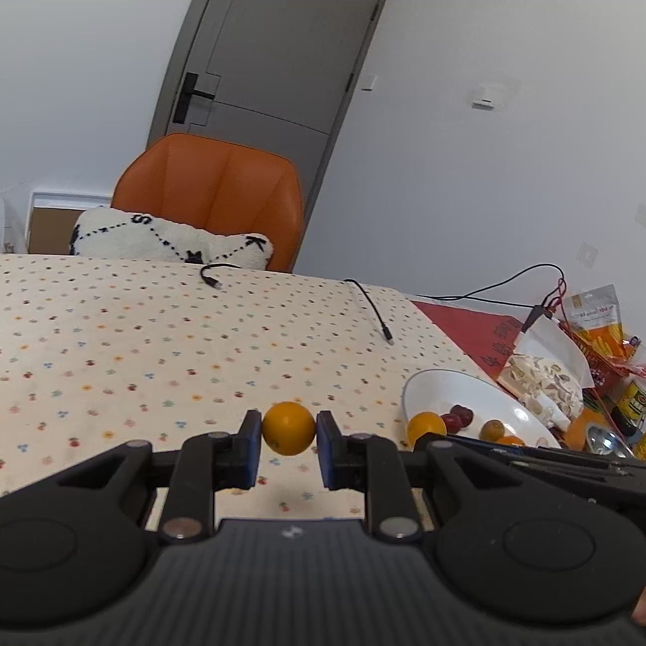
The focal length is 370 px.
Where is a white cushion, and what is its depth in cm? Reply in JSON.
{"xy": [103, 232], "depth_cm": 72.8}
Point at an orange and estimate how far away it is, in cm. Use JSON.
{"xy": [288, 425], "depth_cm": 14.4}
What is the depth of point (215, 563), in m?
0.050
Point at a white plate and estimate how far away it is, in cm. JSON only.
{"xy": [437, 391], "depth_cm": 36.0}
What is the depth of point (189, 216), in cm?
88.9
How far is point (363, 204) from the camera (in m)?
1.518
